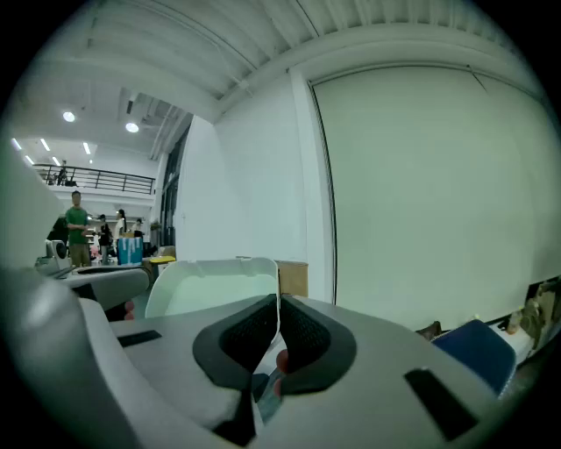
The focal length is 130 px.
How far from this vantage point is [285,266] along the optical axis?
75.1 centimetres

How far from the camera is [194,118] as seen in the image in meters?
2.259

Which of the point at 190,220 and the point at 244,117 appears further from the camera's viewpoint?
the point at 190,220

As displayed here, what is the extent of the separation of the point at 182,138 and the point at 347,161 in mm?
6234

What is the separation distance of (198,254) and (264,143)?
4.693 ft

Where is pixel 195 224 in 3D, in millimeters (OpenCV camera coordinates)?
(-1080, 7, 1524)

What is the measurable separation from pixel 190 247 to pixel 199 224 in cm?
42.7

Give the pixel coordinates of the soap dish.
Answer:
(209, 285)

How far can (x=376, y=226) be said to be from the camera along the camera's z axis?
69.7cm

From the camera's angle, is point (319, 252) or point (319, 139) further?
point (319, 139)

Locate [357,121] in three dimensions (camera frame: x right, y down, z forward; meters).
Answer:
(0.584, -0.783, 0.766)

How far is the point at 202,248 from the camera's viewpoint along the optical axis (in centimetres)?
139.8

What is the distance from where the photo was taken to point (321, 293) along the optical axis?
2.073ft

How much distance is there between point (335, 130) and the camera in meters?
0.864

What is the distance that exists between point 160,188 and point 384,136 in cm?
721.2

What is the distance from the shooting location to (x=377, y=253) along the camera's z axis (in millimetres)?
680

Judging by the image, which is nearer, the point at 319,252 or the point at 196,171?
the point at 319,252

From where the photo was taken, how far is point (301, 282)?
2.260ft
